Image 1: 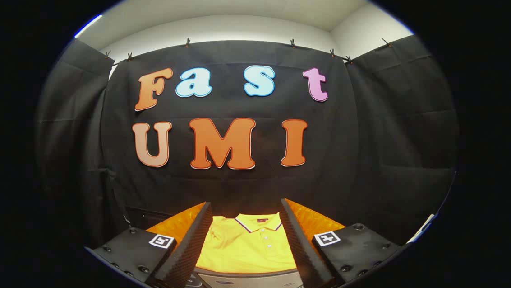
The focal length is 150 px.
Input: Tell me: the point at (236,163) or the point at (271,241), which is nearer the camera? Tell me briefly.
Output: Should be the point at (271,241).
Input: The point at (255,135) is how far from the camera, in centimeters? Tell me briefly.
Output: Close to 80.6 cm.
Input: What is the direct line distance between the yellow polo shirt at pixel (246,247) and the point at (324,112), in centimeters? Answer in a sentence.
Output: I get 92.2 cm.
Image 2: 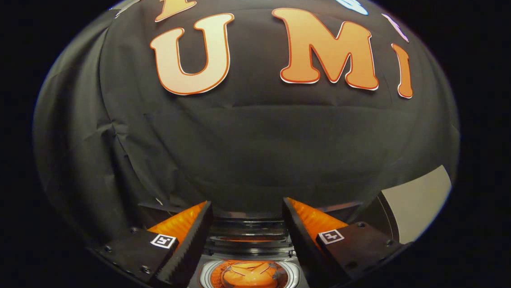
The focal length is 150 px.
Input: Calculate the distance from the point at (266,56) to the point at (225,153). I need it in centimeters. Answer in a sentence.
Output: They're about 40.8 cm apart.
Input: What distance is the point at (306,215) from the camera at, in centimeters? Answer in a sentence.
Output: It's roughly 10.8 cm from the lens.
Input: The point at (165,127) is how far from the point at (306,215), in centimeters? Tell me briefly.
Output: 58.7 cm
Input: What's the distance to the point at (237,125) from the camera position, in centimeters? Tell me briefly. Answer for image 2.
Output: Somewhere near 47.3 cm.
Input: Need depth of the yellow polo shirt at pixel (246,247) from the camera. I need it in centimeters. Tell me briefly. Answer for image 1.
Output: 31.6 cm or so.
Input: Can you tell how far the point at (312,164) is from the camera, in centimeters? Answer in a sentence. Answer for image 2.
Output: The camera is 53.3 cm from the point at (312,164).
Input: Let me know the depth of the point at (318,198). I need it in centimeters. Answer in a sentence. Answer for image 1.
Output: It's roughly 86.7 cm from the lens.
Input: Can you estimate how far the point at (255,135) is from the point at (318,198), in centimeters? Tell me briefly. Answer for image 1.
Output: Roughly 65.1 cm in a straight line.
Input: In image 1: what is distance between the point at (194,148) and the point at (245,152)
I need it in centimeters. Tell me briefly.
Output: Just about 28.6 cm.
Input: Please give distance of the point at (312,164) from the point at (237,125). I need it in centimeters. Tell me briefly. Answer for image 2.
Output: Close to 32.7 cm.
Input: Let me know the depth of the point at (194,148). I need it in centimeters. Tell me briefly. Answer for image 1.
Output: Approximately 76.4 cm.
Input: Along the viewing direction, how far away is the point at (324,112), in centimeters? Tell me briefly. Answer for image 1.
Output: Estimated at 86.0 cm.
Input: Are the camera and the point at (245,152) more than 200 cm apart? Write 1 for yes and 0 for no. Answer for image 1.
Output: 0
